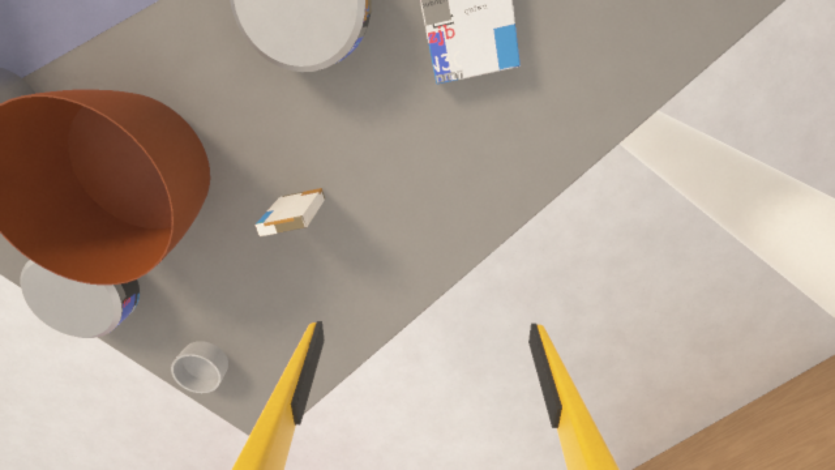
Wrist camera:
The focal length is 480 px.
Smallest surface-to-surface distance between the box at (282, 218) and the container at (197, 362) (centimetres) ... 16.6 cm
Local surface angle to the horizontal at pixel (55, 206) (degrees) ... 81°
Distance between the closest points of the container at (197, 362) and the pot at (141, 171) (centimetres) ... 11.3 cm
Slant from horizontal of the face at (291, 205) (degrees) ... 90°
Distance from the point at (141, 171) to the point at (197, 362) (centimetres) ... 19.0 cm
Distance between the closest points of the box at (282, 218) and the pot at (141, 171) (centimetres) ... 4.7 cm
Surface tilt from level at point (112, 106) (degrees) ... 86°
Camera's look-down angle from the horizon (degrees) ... 64°
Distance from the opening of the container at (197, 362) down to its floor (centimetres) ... 1.5 cm
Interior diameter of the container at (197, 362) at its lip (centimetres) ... 4.2 cm
